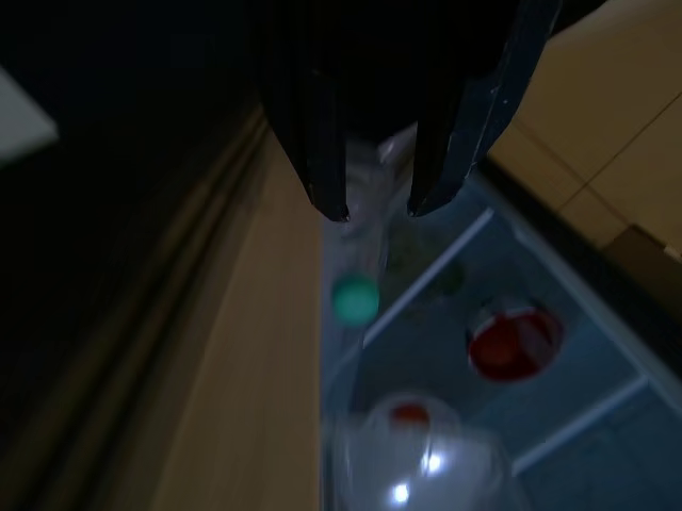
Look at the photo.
Between the point at (633, 212) and the point at (585, 170), how far is it?
a. 0.15m b. 0.09m
a
What depth would a depth sensor at the camera report for the point at (585, 170)?
a. 1.72m b. 0.83m
b
I wonder if the point at (339, 208) is further away from the camera than the point at (611, 158).
a. No b. Yes
a
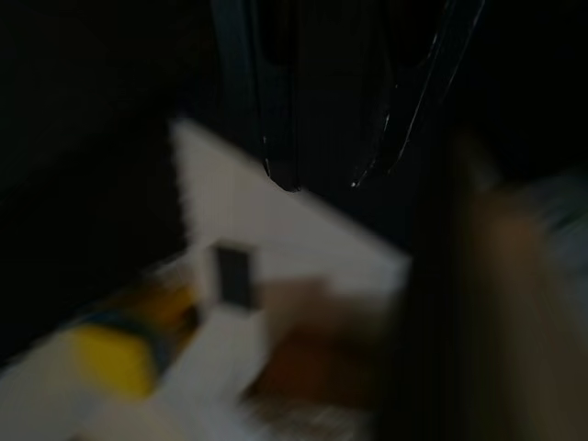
Between the point at (310, 390) and the point at (13, 354), how far is it?
a. 0.65m b. 1.27m
a
What depth would a depth sensor at the camera report for the point at (265, 89)?
a. 0.05m b. 0.07m c. 0.10m
b
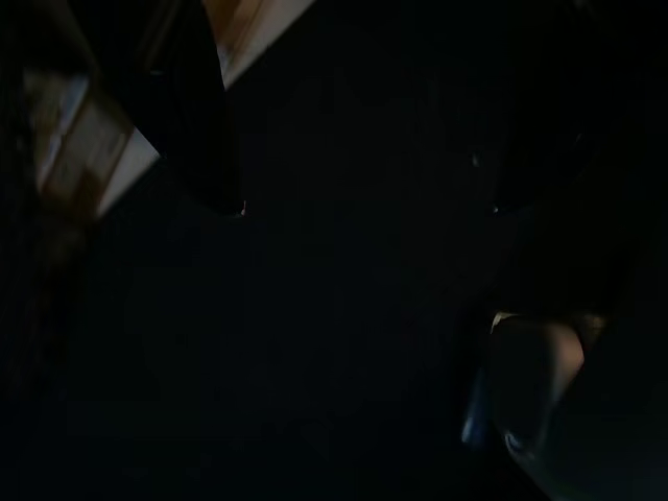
Between the point at (439, 303) and the point at (261, 26), how far is it?
a. 0.66m b. 0.33m c. 1.30m
a
What depth would a depth sensor at the camera report for the point at (151, 41)?
a. 0.06m b. 0.03m
a
